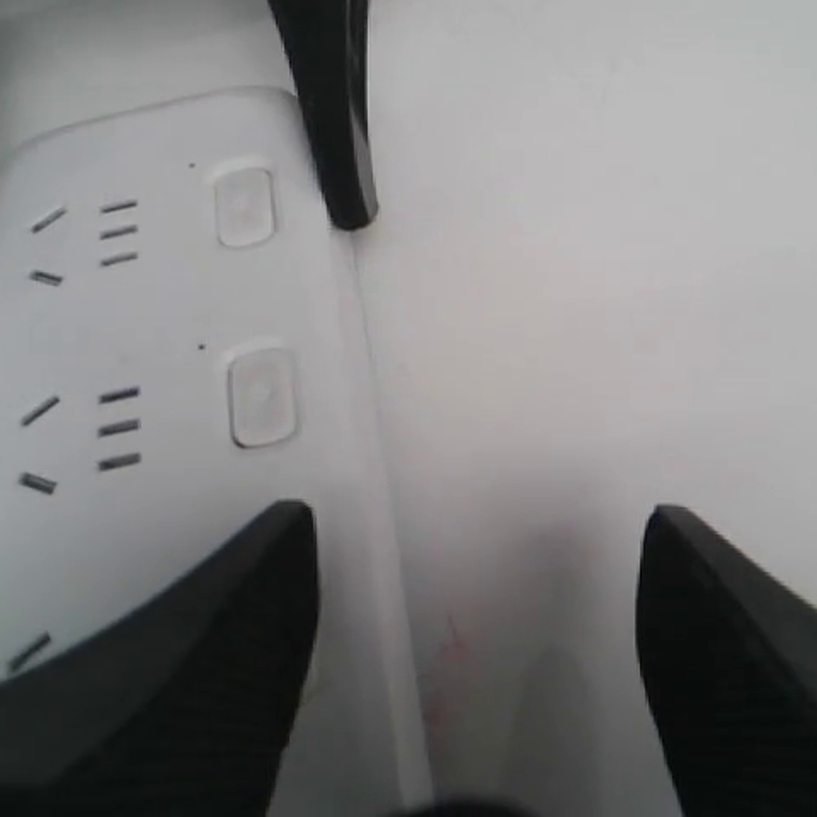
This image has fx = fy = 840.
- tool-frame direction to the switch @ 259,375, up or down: up
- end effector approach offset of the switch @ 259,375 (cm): 4
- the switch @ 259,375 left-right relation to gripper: left
